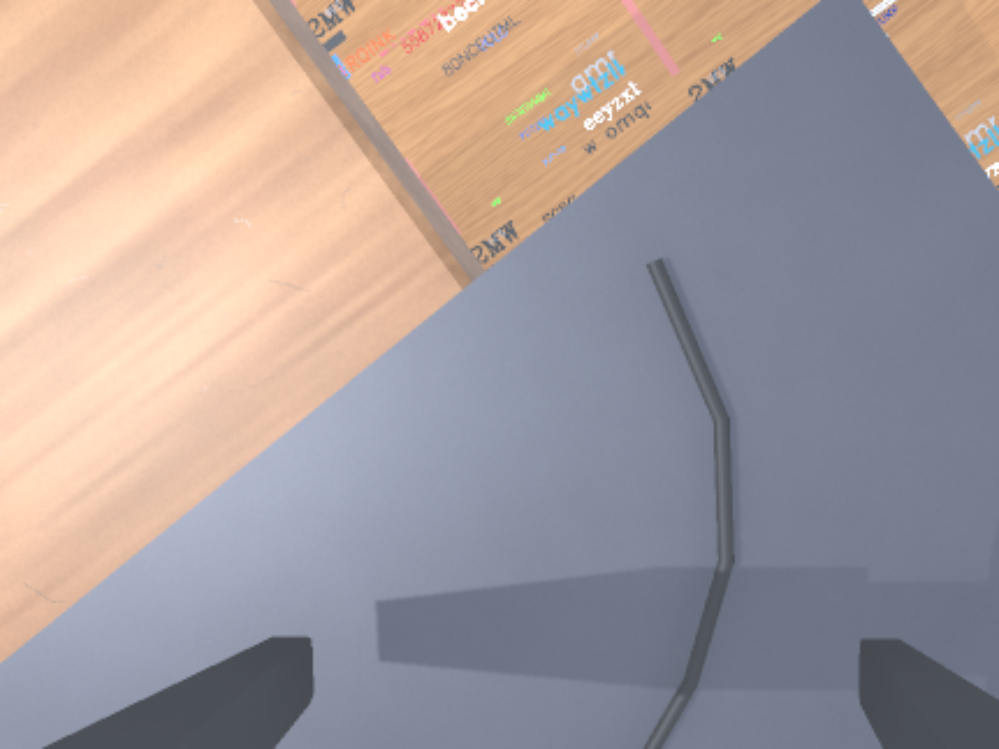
Operator: Tell me if the tool tip is pointed at the spot at (763, 418) with no more than 0.03 m of miss.
1) No
2) Yes
Robot: 1
Operator: How far to go forward till I'm level with the spot at (916, 418)?
1) 0.027 m
2) 0.016 m
Robot: 2
Operator: The spot at (916, 418) - right of the hand or not?
1) Yes
2) No
Robot: 1
Operator: What's the distance from the claw tips to the spot at (219, 344)?
1) 0.086 m
2) 0.162 m
Robot: 1
